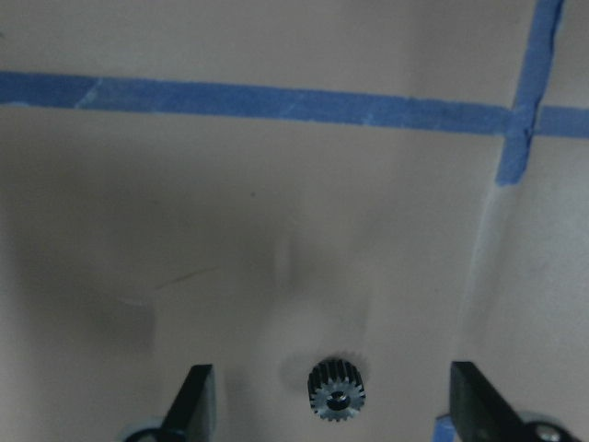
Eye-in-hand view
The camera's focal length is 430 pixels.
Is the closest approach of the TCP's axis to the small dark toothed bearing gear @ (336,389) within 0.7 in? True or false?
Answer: true
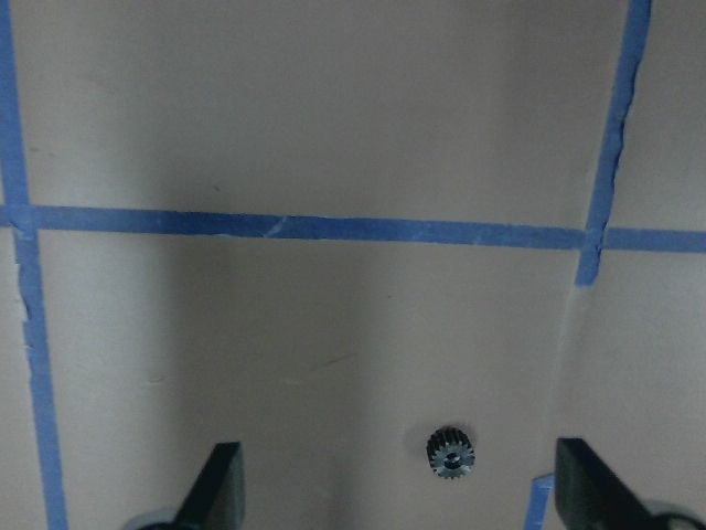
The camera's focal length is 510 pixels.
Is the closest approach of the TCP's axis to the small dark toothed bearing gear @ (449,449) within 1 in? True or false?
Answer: false
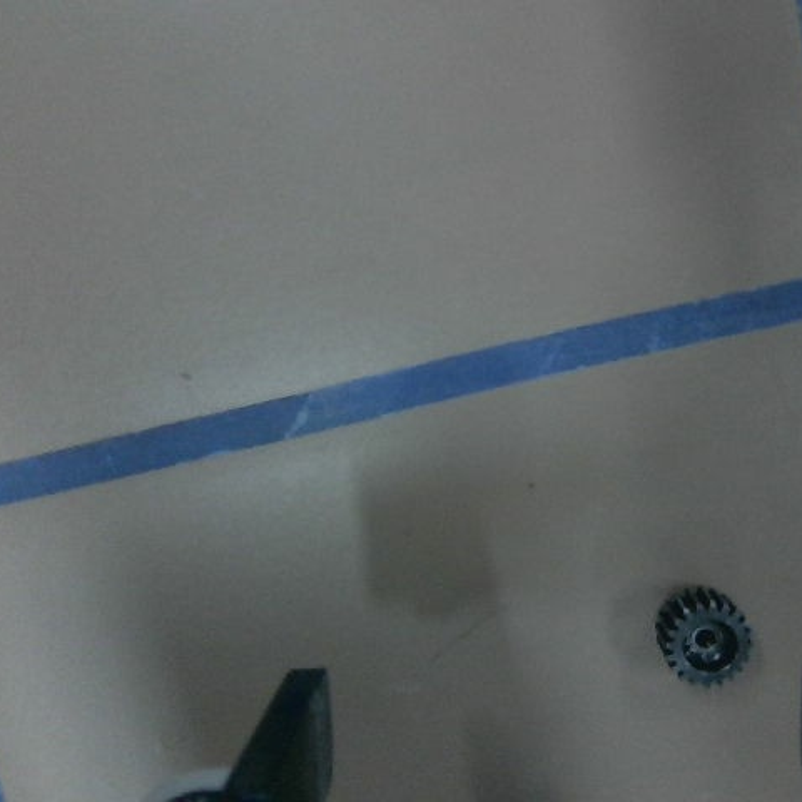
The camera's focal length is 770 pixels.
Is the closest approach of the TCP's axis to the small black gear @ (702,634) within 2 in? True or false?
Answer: true
